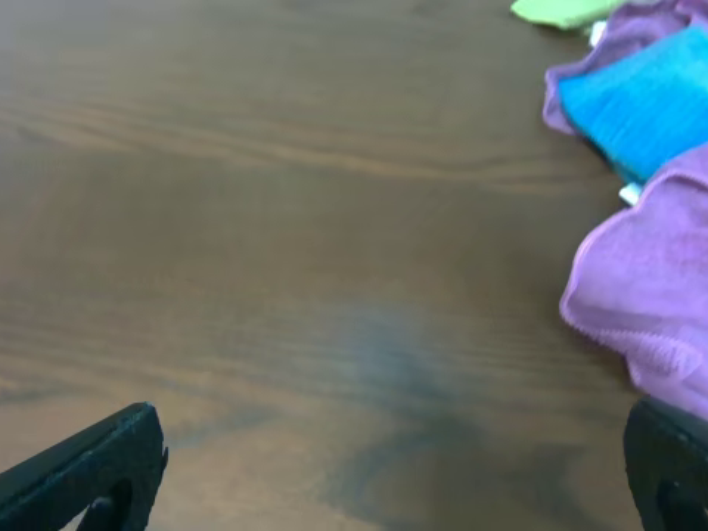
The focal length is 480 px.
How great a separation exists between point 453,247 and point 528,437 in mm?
126

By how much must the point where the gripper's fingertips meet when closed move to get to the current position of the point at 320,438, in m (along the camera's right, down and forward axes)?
(-0.023, 0.053, 0.148)

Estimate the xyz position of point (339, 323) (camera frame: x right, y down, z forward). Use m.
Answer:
(-0.008, 0.034, 0.280)

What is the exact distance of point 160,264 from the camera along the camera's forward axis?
30.4 cm

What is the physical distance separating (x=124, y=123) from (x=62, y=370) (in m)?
0.206

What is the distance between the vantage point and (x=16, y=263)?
30.5 cm

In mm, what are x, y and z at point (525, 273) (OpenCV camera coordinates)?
(111, 5, 301)

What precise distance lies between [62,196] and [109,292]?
9.4 centimetres

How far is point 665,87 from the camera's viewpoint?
29.5cm

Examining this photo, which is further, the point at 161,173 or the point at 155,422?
the point at 161,173

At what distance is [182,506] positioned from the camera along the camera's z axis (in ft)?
0.741

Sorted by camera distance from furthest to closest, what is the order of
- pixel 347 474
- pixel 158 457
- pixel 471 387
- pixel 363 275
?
pixel 363 275 → pixel 471 387 → pixel 347 474 → pixel 158 457

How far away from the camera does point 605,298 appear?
0.856ft

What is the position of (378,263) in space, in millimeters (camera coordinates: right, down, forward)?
(16, -1, 306)

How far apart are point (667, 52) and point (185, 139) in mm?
354

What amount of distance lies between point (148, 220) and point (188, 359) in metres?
0.109

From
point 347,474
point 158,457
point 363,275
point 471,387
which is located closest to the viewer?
point 158,457

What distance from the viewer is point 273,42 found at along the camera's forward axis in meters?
0.452

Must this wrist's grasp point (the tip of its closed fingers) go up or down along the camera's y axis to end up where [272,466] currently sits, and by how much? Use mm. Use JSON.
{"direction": "down", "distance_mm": 63}

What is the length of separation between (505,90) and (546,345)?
0.248m

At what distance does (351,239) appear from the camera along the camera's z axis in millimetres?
316

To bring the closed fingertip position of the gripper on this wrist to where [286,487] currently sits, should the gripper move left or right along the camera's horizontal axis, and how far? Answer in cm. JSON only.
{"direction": "left", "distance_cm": 3.8}

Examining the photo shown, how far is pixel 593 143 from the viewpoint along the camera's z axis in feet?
1.228

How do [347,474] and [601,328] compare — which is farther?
[601,328]

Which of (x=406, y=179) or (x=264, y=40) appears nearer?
(x=406, y=179)

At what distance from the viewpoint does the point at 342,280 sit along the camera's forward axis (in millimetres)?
297

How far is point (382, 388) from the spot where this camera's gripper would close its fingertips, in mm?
166
